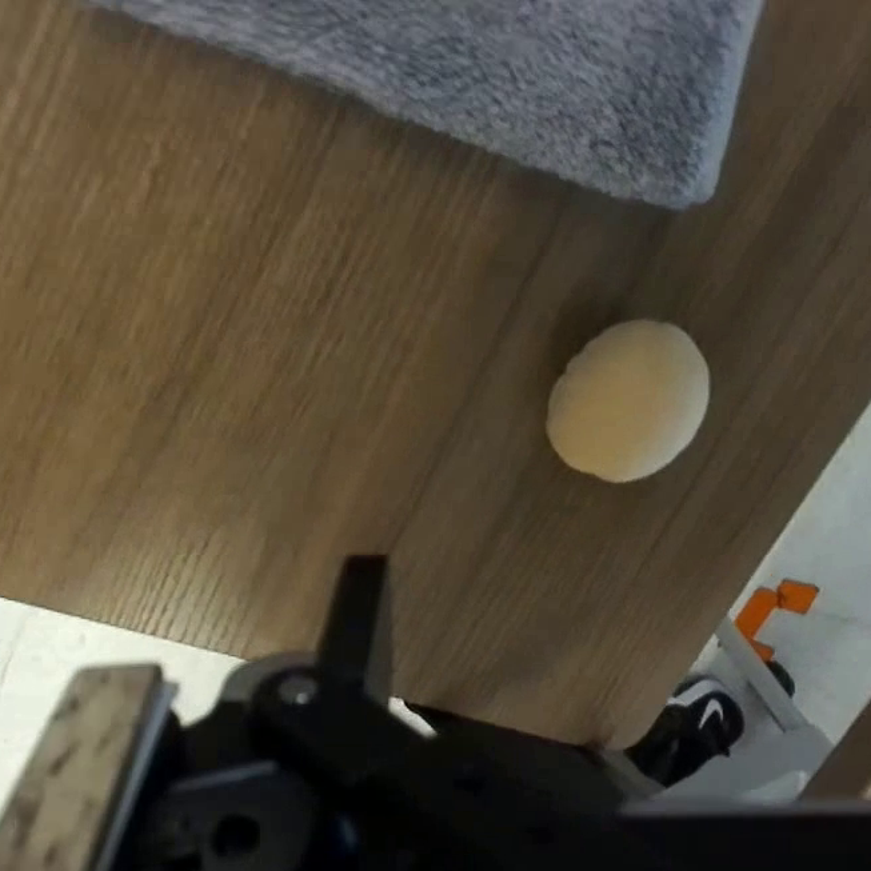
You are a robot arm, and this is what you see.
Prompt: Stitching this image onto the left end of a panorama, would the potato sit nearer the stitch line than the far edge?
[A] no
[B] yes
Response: B

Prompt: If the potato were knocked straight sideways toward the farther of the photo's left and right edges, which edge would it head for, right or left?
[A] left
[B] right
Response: A

